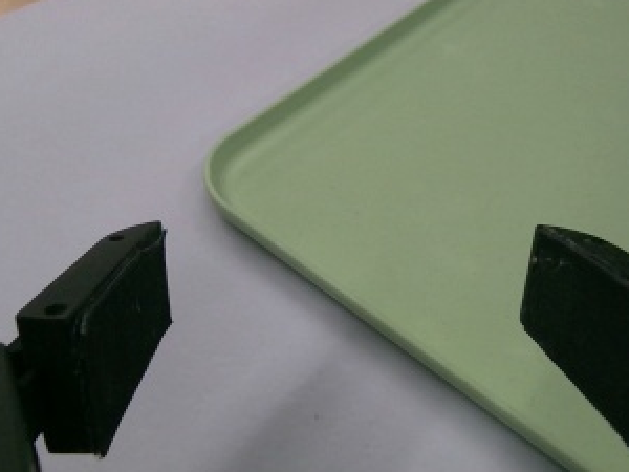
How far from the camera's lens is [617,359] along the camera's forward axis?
0.253ft

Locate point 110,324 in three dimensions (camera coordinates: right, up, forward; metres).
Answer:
(-0.033, -0.014, 0.072)

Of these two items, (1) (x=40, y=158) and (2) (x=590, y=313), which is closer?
(2) (x=590, y=313)

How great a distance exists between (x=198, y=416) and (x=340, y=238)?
0.090 meters

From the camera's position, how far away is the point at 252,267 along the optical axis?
0.190 metres

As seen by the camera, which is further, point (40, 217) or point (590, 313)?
point (40, 217)

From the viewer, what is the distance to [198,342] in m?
0.169

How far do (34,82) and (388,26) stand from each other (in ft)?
0.712

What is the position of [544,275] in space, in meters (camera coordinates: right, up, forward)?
(0.047, -0.008, 0.095)

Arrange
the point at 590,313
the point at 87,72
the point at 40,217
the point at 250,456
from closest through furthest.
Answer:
the point at 590,313, the point at 250,456, the point at 40,217, the point at 87,72

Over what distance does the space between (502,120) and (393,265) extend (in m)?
0.116

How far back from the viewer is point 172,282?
0.185 meters

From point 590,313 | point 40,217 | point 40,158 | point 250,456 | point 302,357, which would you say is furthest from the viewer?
point 40,158

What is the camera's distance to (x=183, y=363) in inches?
6.46

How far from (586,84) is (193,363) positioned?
26.3 centimetres

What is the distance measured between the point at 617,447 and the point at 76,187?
24.0 cm

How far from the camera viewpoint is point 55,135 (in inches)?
9.36

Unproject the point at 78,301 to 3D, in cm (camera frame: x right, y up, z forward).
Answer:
(-3.6, -1.0, 6.7)

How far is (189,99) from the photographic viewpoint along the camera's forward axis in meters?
0.257

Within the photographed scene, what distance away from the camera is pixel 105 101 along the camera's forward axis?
25.5 cm

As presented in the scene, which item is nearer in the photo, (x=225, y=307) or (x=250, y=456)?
(x=250, y=456)

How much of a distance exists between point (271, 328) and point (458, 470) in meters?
0.079

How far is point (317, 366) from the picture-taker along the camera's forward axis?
16.5 cm
